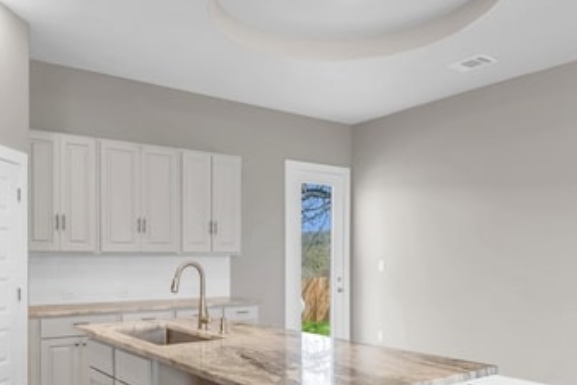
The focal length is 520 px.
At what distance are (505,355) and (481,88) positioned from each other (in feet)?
8.61

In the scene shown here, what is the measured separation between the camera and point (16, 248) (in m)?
3.48

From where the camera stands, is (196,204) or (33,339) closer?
(33,339)

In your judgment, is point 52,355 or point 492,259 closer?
point 52,355

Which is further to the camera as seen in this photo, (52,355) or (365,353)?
(52,355)

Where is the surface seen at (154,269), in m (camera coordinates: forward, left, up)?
(5.05, 1.34, -0.77)

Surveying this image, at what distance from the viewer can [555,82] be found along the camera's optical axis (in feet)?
16.5

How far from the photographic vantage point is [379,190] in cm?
656

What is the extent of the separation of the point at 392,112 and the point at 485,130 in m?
1.22

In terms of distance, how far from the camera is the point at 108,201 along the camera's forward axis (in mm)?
4457

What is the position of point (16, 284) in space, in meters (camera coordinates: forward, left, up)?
(3.44, 1.91, -0.64)

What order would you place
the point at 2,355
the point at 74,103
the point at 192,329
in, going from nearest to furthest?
1. the point at 192,329
2. the point at 2,355
3. the point at 74,103

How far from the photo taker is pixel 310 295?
6362 millimetres

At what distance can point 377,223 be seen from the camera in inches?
257

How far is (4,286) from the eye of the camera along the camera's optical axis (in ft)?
10.9

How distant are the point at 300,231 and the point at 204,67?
241cm

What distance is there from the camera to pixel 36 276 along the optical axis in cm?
426

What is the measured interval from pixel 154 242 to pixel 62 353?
4.39 ft

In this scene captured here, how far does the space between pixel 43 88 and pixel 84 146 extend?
26.0 inches

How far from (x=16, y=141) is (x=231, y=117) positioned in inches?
105

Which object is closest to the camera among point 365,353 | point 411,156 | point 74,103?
point 365,353

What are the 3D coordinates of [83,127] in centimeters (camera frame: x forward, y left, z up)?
(471, 188, 58)

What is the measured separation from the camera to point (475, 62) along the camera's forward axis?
4.83 m
